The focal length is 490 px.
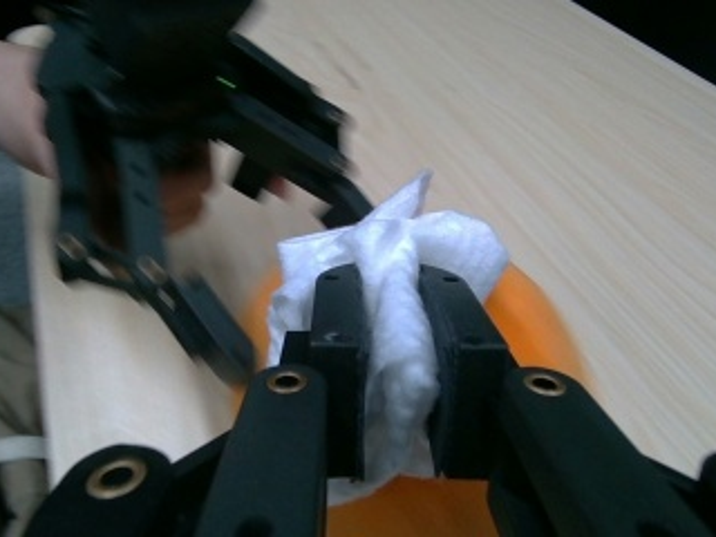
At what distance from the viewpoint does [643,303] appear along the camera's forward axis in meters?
0.293

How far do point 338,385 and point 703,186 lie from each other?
0.406 m

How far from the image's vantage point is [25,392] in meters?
0.317

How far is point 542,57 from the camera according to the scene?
48.6 cm

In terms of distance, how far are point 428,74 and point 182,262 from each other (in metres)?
0.290

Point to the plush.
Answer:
(535, 321)

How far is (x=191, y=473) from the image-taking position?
0.201 ft

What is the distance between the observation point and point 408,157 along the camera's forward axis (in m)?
0.362

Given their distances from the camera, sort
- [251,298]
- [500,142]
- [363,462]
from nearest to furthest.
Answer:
[363,462], [251,298], [500,142]

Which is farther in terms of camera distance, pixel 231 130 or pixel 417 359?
pixel 231 130

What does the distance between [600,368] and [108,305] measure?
26.4 centimetres

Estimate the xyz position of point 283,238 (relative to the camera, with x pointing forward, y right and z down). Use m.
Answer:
(0.298, -0.046, -0.019)

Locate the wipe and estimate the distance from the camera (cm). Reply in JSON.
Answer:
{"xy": [401, 253], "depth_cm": 10.3}

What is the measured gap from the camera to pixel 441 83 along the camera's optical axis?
0.436 meters

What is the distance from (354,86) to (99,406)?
0.322m

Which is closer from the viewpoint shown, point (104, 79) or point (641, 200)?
point (104, 79)

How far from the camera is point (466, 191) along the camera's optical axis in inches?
13.54

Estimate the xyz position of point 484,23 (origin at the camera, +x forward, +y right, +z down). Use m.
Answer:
(0.526, 0.135, -0.264)

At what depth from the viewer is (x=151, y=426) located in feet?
0.711
